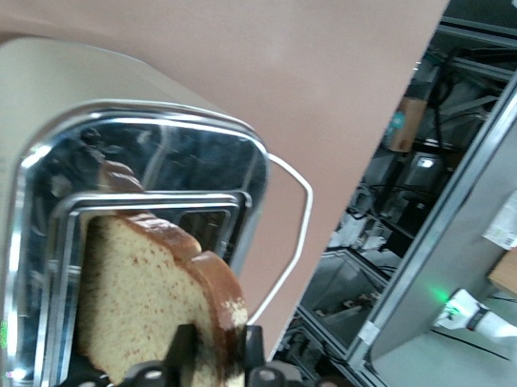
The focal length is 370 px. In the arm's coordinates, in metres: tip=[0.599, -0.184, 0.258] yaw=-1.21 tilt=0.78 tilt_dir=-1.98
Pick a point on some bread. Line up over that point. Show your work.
Bread: pixel (151, 282)
Spot straight below the gripper: (62, 143)
Error right in the image ≈ -0.013 m (as if seen from straight overhead; perspective puts the point's pixel right of the landing spot)
Error up in the image ≈ 0.018 m (as if seen from straight overhead; perspective puts the point's pixel below the landing spot)
Image right, in the arm's axes = (cos(yaw), sin(yaw)) = (cos(-1.21), sin(-1.21)) = (0.353, -0.936)
Image up, in the arm's axes = (-sin(yaw), cos(yaw)) = (0.936, 0.353)
Move = error right × image right + error up × image up = -0.013 × (0.353, -0.936) + 0.018 × (0.936, 0.353) = (0.012, 0.019) m
Target = tip + move = (0.599, -0.184) + (0.012, 0.019) = (0.611, -0.165) m
Distance to move = √(0.012² + 0.019²) = 0.022 m
Lined up to begin with (within 0.02 m)? 0.022 ≥ 0.02, so no
